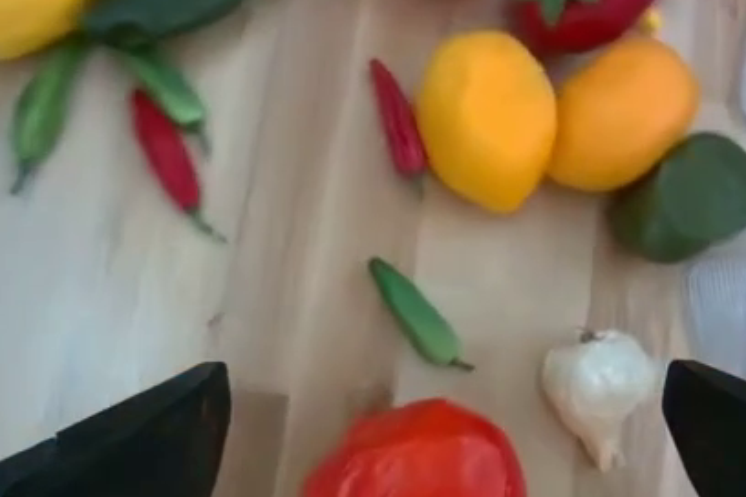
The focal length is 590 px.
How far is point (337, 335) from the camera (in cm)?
25.0
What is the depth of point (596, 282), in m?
0.286
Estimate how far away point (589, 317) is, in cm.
28.2
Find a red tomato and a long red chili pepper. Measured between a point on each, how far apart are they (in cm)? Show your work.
Red tomato: pixel (414, 496), depth: about 19.4 cm
Long red chili pepper: pixel (158, 134), depth: about 23.4 cm
Offset across the image: about 16.3 cm
Depth offset = 23.4 - 19.4 = 4.0 cm
Total distance = sqrt(offset across the image^2 + depth offset^2) = sqrt(16.3^2 + 4.0^2) = 16.8 cm
